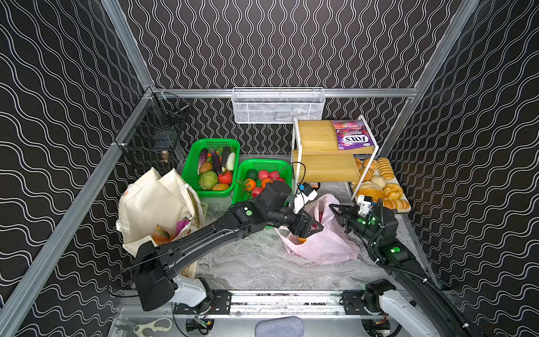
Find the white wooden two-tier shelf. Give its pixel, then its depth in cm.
(323, 151), 78.7 cm
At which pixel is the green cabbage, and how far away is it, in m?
(207, 179), 1.008 m
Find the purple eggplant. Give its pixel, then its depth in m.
(216, 163), 1.137 m
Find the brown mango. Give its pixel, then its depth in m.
(216, 186), 1.009 m
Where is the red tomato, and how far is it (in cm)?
(225, 177), 104.8 cm
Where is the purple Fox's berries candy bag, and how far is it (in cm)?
(351, 134), 80.2 cm
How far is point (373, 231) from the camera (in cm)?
60.7
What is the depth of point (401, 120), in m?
1.044
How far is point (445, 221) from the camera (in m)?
0.800
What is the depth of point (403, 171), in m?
1.073
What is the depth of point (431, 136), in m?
0.867
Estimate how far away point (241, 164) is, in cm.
106.6
